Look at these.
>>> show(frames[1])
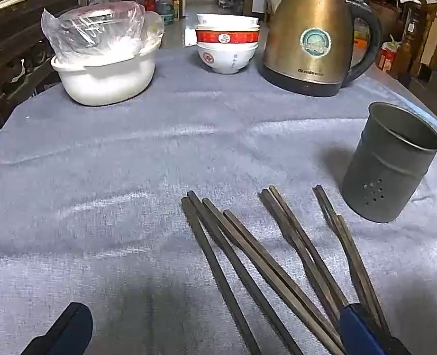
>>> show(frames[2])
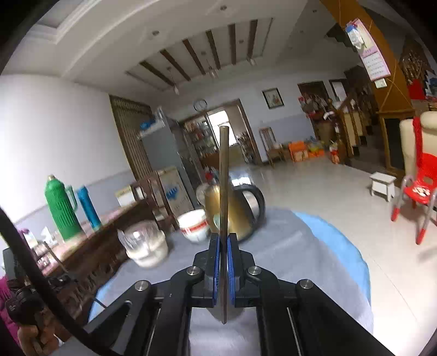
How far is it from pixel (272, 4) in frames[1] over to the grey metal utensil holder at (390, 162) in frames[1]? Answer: About 16 inches.
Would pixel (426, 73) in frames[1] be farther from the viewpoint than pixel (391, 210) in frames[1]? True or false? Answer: True.
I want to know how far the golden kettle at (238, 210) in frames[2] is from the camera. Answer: About 21 inches.
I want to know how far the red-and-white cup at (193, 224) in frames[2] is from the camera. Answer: About 24 inches.
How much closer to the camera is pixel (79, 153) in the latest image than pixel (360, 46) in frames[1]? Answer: 82 inches.
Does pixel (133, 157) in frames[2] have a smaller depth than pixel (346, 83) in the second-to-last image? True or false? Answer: False.
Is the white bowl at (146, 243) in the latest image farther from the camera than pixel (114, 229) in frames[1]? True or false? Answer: True.
